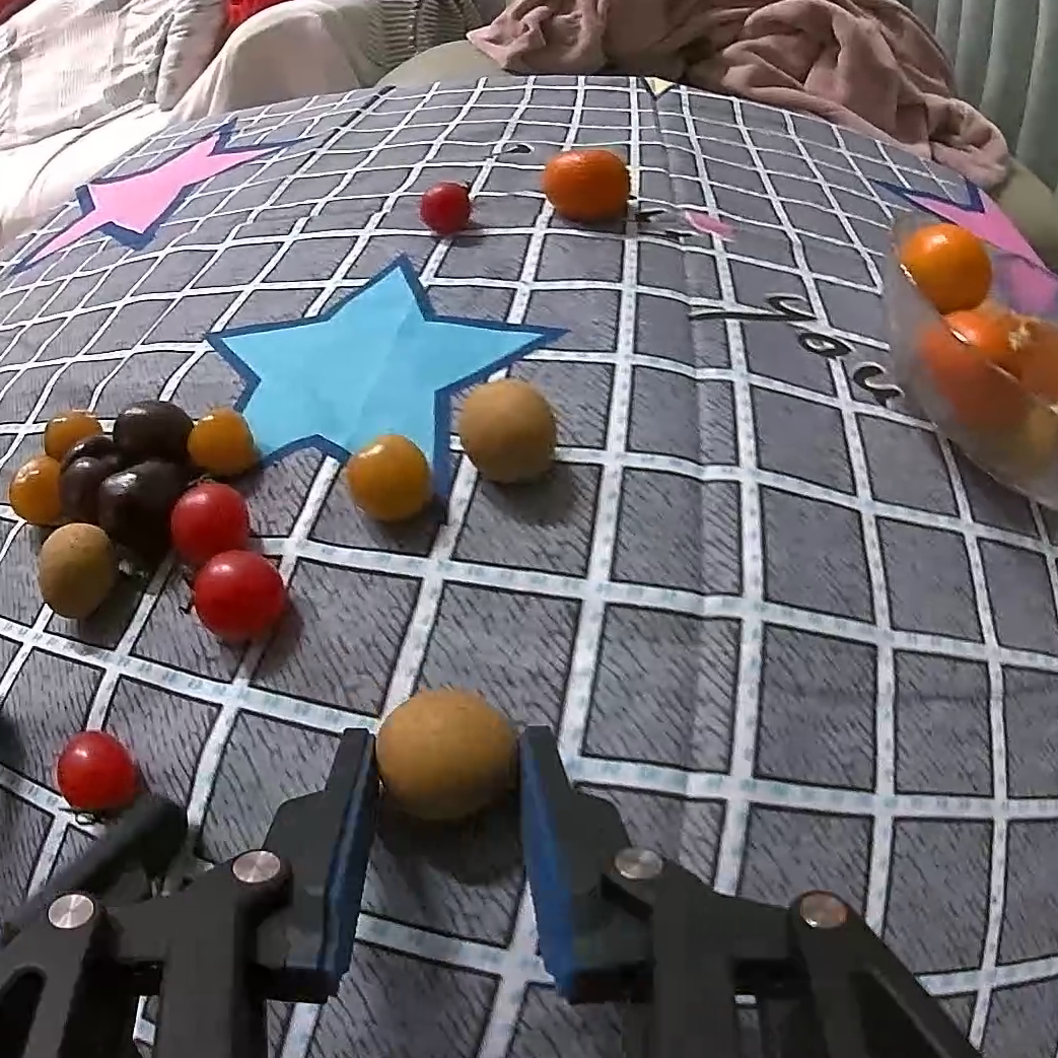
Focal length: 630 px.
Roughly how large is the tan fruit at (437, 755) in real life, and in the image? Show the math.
Physical span ≈ 2.6 cm
Edges: (375, 755), (516, 755)
Apparent span = 516 - 375 = 141 px
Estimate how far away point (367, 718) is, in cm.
13.6
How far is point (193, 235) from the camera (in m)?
0.279
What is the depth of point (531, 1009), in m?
0.100
